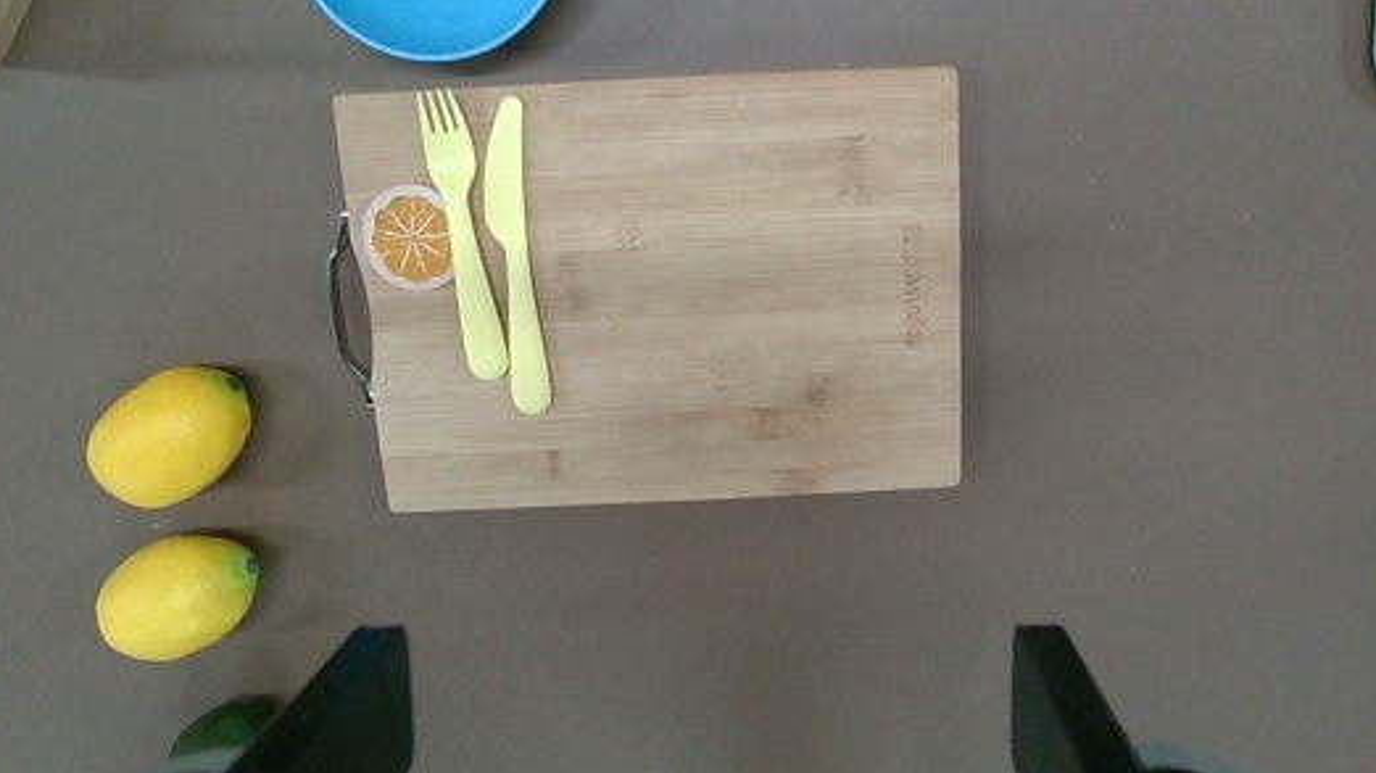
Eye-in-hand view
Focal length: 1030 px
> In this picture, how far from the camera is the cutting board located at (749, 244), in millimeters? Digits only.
553
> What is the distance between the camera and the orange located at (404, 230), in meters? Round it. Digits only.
0.54
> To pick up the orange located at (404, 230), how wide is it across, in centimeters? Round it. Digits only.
5
